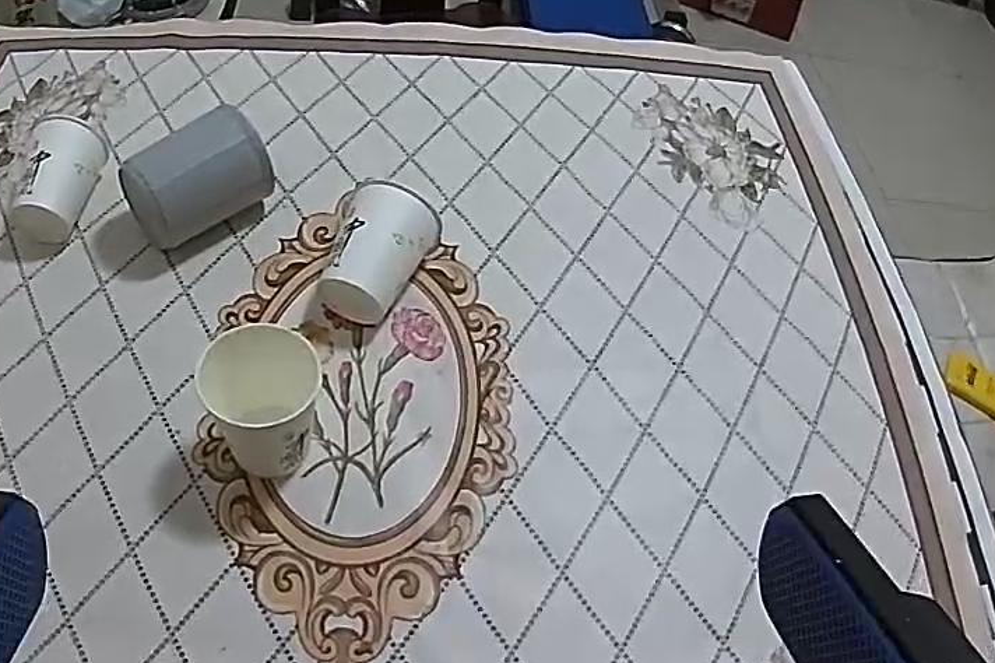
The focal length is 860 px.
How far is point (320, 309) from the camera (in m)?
0.651
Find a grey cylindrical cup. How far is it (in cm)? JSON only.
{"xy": [194, 182], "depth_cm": 64.4}
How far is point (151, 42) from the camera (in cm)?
88.0
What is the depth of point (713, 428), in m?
0.590
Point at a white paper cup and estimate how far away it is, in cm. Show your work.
Position in the image: (380, 252)
Endpoints: (356, 325), (406, 188)
Apparent size = √((406 - 356)² + (325 - 188)²) = 146 px
Real size ≈ 10.7 cm
Depth = focal length × real size / apparent size = 860 × 10.7 / 146 = 63.0 cm
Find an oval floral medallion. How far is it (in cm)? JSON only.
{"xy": [366, 438], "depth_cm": 58.0}
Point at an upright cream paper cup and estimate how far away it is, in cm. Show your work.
Position in the image: (257, 399)
Endpoints: (201, 402), (316, 402)
Apparent size = 316 - 201 = 115 px
Real size ≈ 6.9 cm
Depth = focal length × real size / apparent size = 860 × 6.9 / 115 = 51.6 cm
